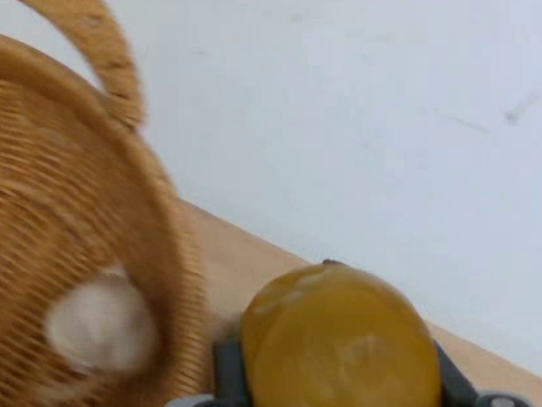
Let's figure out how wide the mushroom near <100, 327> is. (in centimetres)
About 4.1cm
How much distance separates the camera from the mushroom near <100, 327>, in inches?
About 12.6in
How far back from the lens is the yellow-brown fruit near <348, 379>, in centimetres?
About 15.8cm
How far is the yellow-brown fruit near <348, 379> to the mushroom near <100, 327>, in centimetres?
About 17.7cm
